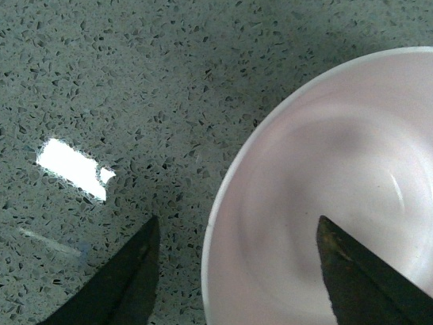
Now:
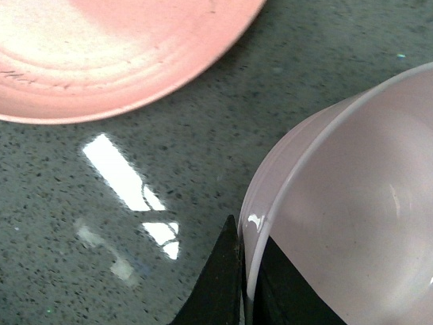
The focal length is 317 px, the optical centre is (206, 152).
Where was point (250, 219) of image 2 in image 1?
on the gripper
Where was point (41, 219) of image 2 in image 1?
out of view
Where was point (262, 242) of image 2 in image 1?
on the gripper
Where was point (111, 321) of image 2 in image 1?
out of view
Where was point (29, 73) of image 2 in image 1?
out of view
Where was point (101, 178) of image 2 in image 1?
out of view
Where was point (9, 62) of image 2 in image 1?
out of view
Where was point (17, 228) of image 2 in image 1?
out of view
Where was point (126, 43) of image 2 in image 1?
out of view
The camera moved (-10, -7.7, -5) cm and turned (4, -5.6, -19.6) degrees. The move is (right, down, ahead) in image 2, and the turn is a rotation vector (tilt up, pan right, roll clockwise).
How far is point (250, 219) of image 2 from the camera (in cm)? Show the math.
Match in image 1: it moves with the camera, so can't triangulate
Depth ~ 8.8 cm
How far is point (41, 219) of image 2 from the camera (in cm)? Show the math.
Match in image 1: out of view, so can't triangulate
Depth ~ 16.9 cm
